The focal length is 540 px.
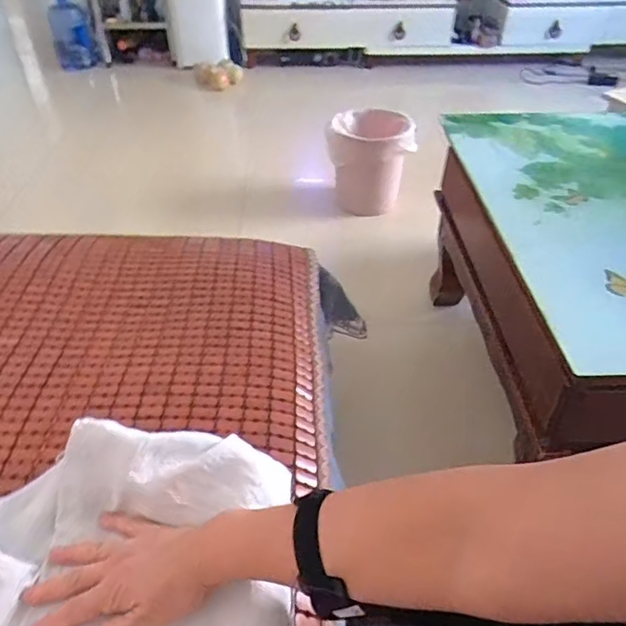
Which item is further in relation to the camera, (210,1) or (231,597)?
(210,1)

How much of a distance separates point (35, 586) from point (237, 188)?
1484mm

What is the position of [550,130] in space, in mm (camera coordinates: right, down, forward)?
(500, -385, 1134)

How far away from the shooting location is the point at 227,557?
16.51 inches

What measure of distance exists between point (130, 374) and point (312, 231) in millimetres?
1165

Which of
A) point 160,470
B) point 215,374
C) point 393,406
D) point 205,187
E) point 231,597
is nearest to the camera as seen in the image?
point 231,597

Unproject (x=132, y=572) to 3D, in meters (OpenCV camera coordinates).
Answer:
(-0.145, 0.209, 0.433)

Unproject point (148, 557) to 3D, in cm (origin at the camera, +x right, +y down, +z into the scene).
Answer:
(-13.4, 19.8, 43.8)

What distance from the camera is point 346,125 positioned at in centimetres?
170.6

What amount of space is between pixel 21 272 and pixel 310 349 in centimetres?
45.3

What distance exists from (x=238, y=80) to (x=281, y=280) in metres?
1.999

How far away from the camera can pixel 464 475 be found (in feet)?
1.119

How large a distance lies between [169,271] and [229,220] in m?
1.086

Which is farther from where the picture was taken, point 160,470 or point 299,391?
point 299,391

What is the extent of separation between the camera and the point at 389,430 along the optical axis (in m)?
1.131

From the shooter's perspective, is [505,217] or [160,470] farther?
[505,217]

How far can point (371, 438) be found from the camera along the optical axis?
1134mm

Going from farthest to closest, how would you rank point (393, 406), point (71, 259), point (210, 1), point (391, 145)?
point (210, 1) → point (391, 145) → point (393, 406) → point (71, 259)

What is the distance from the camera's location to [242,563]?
41.4 cm

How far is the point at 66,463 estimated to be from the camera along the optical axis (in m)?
0.530

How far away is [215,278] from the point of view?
0.832 m

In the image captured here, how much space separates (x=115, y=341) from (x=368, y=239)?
3.611ft

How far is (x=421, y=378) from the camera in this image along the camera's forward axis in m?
1.140
